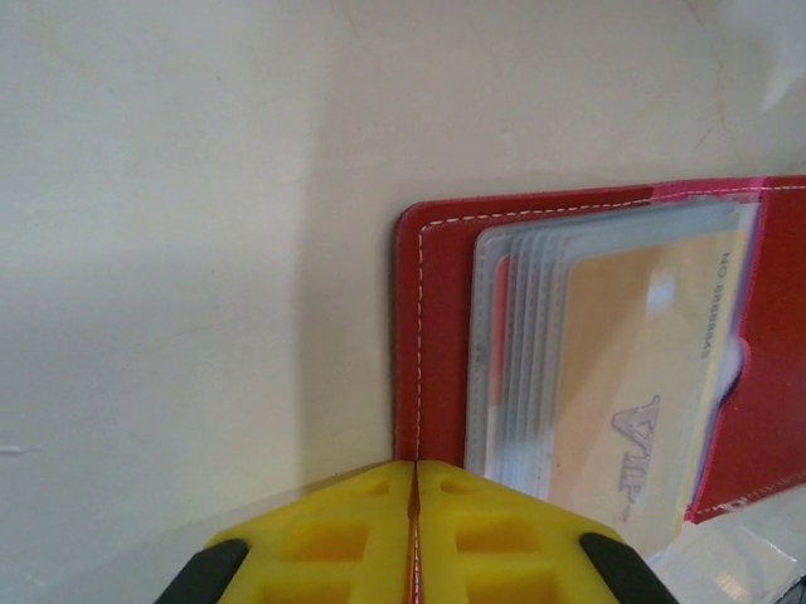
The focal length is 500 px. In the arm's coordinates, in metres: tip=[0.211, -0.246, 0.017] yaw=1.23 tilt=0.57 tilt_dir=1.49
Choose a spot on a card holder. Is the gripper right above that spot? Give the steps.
Card holder: at (757, 456)
Going straight down, the gripper lands at: (411, 485)
Error right in the image ≈ 0.112 m
Error up in the image ≈ -0.029 m, ignoring height (the point only appears above the landing spot because of the viewpoint)
Image right, in the arm's axes = (cos(yaw), sin(yaw)) = (cos(1.23), sin(1.23)) = (0.334, 0.942)
Image up, in the arm's axes = (-sin(yaw), cos(yaw)) = (-0.942, 0.334)
Move = error right * image right + error up * image up = 0.112 * (0.334, 0.942) + (-0.029) * (-0.942, 0.334) = (0.065, 0.096) m
Goal = tip + move = (0.211, -0.246) + (0.065, 0.096) = (0.276, -0.150) m
Length of the move = sqrt(0.065^2 + 0.096^2) = 0.116 m
Lined up (within 0.02 m)? 0.116 >= 0.02, so no
